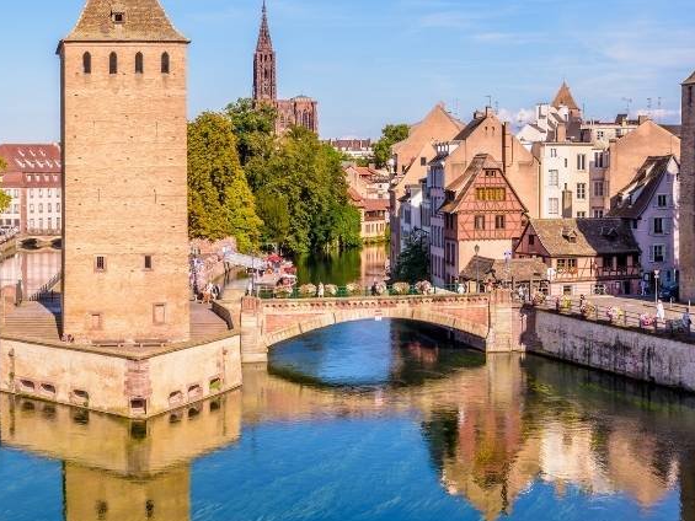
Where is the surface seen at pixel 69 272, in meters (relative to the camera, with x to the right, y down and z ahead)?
(-11.14, 0.47, 50.42)

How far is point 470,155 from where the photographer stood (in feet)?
254

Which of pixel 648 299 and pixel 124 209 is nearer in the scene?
pixel 124 209

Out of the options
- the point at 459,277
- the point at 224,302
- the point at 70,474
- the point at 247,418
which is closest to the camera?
the point at 70,474

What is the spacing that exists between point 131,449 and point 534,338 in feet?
81.4

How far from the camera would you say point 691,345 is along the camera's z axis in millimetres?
50236

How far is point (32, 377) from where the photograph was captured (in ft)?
165

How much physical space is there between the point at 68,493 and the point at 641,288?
39242mm

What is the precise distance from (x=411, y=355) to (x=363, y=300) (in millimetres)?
5299

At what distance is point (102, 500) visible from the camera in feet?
126

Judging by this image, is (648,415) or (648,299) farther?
(648,299)

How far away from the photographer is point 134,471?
41.1 metres

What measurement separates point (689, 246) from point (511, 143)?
794 inches

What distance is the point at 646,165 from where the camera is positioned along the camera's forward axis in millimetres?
78529

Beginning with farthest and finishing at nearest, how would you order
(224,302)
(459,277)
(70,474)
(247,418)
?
(459,277) > (224,302) > (247,418) > (70,474)

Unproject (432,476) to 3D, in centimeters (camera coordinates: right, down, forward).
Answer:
(276, 702, 4066)

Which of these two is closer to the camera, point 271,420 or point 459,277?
point 271,420

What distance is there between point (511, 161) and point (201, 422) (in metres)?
38.1

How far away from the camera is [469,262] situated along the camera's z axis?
70.8 meters

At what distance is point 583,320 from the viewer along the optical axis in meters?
57.7

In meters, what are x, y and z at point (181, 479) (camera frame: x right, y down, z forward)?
(-5.31, 7.02, 40.19)

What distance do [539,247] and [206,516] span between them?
36292mm

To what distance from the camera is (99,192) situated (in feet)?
165
